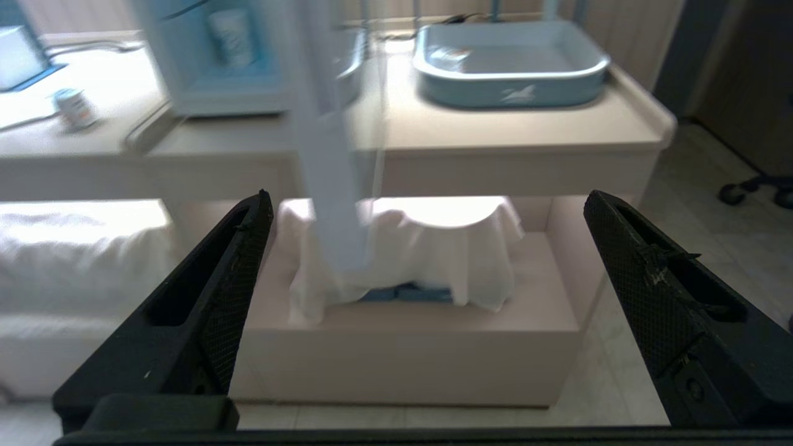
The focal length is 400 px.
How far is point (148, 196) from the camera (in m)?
0.714
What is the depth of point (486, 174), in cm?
64.3
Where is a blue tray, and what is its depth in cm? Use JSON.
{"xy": [527, 64], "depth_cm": 86.9}
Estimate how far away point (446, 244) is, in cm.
86.4
